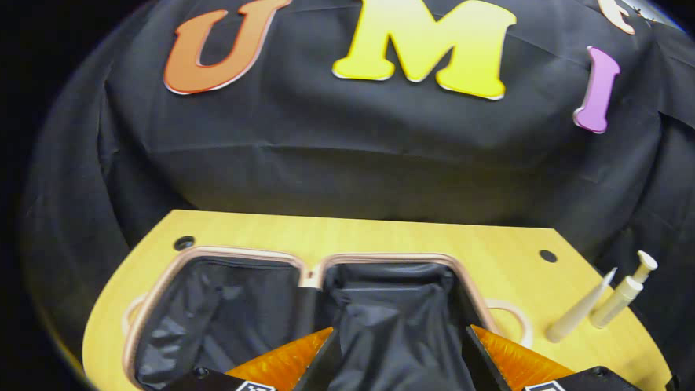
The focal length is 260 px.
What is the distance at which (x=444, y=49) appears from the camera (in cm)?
37.9

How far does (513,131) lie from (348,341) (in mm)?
539

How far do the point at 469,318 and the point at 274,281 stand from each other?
0.858 feet

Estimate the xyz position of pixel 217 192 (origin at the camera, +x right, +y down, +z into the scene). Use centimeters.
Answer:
(-31.0, -1.8, 53.5)

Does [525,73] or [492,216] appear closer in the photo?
[525,73]

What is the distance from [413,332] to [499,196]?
41.8 cm

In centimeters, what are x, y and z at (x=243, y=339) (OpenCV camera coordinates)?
(-13.1, 17.4, 22.3)

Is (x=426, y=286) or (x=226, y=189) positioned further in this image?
(x=226, y=189)

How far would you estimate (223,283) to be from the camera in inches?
11.98

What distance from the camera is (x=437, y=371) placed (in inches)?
7.99

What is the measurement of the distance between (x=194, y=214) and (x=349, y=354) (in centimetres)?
53.8

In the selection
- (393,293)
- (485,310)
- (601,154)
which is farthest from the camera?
(601,154)

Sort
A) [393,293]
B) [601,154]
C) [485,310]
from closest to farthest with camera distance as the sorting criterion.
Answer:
1. [485,310]
2. [393,293]
3. [601,154]

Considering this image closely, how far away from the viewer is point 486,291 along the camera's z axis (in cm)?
34.1

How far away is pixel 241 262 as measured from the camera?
1.109 feet

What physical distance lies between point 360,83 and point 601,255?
1003 mm

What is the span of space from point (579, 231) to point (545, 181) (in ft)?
0.92

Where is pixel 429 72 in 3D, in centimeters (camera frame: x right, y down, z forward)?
(13.6, -27.2, 40.4)

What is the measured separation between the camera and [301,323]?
23.1cm

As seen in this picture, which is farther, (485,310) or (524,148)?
(524,148)

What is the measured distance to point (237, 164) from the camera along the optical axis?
0.50 meters

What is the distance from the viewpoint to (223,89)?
43.3 cm

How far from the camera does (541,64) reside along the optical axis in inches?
13.97
